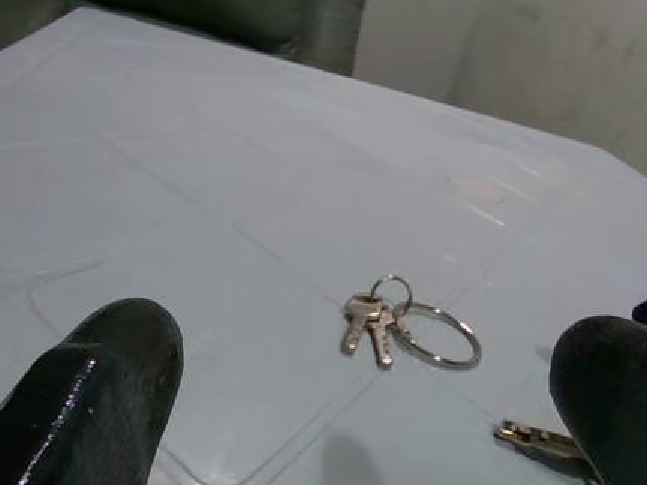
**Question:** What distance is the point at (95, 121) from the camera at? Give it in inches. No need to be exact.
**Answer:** about 16 in

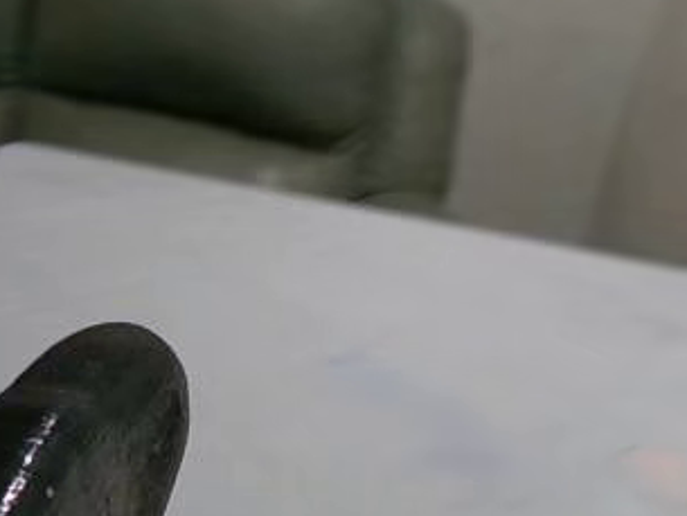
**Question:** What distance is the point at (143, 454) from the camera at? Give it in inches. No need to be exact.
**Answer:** about 3 in

